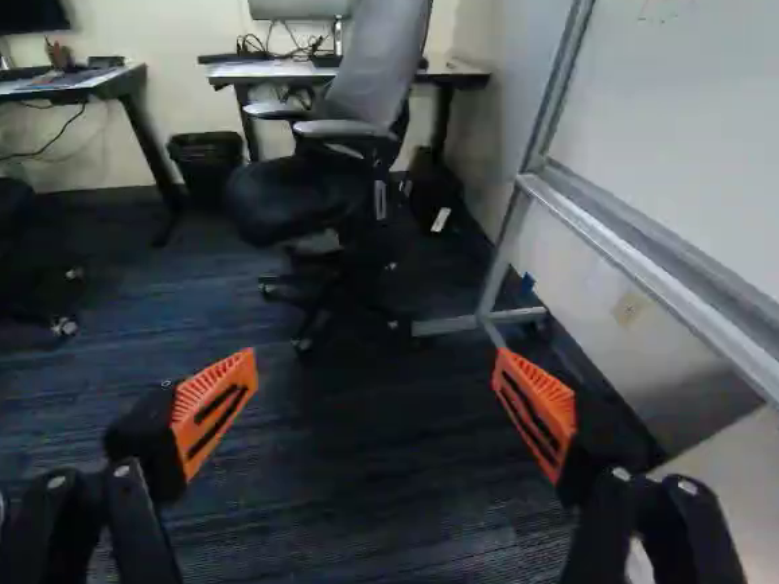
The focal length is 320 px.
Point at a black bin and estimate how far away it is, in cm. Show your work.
Location: (207, 158)
Edge pixels: (204, 133), (204, 209)
Size in pixels = 209 - 133 = 76 px
True size ≈ 41.9 cm
Depth = focal length × true size / size in pixels = 320 × 41.9 / 76 = 176.4 cm
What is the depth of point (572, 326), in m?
1.13
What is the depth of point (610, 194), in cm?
62.1
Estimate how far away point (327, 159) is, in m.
1.17
